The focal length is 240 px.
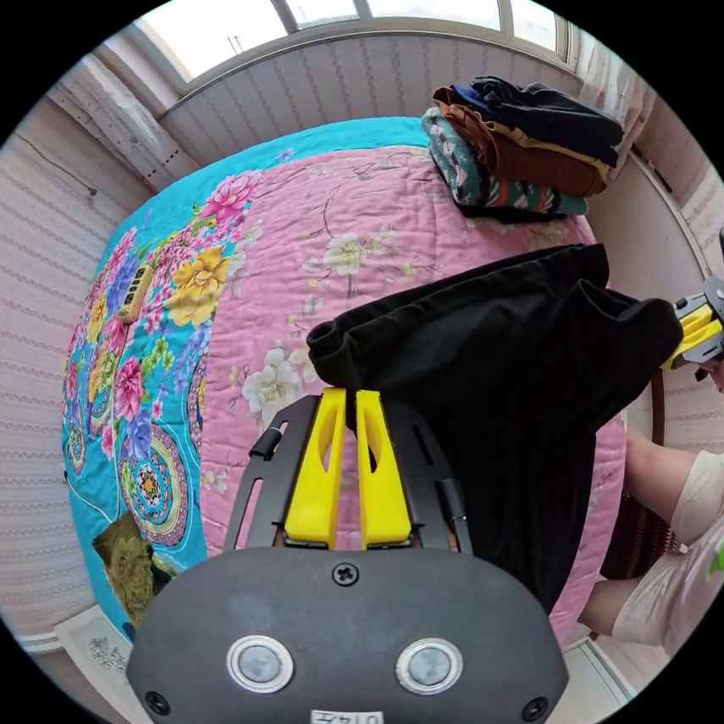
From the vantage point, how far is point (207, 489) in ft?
1.346

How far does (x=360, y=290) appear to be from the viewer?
0.459 meters

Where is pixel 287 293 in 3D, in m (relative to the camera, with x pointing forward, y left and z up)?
(0.488, 0.158, 0.149)

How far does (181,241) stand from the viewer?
2.079 feet

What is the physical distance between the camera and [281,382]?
0.433m

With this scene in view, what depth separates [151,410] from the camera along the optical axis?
1.617ft

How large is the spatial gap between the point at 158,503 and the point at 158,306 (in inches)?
22.60

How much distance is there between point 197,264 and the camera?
0.580 meters

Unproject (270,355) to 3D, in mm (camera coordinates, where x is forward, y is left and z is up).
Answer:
(453, 181, 16)

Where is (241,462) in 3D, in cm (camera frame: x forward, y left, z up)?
(40.4, 23.7, -19.3)

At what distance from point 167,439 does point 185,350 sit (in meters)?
0.237

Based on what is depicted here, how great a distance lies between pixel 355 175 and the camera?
55.6 centimetres

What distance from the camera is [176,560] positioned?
0.371 meters

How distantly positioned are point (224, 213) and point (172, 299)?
1.083ft

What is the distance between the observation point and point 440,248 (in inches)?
18.12

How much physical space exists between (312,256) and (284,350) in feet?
0.736

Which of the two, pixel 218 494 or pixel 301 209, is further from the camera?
pixel 301 209

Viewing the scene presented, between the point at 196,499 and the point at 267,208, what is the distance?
79.1 cm

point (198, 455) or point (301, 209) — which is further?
point (301, 209)

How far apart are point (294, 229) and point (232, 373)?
1.234 feet

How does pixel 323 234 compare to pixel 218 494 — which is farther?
pixel 323 234
